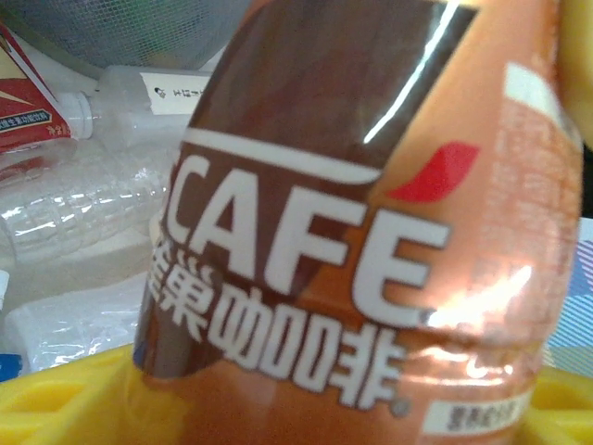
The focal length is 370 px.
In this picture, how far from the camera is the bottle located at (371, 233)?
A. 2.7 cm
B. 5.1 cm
B
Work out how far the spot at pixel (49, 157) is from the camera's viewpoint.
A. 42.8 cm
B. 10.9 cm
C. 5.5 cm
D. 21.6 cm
D
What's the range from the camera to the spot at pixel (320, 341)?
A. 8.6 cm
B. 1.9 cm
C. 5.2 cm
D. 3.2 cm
C
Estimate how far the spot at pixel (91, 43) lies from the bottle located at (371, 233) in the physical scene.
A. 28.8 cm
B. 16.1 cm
A
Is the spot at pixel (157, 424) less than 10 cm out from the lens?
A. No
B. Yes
B
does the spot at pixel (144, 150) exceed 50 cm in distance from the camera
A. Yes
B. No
B
